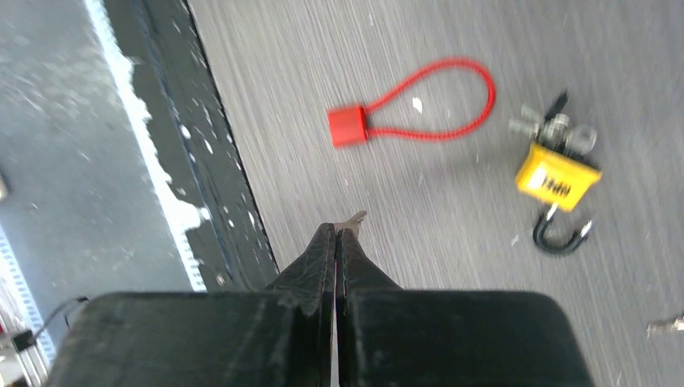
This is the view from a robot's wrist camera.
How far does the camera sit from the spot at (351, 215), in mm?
345 mm.
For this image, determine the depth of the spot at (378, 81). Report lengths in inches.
12.1 in.
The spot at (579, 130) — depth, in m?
0.253 m.
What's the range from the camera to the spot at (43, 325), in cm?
55.7 cm.
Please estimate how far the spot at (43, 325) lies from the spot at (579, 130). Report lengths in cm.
77.0 cm.
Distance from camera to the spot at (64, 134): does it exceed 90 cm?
No.
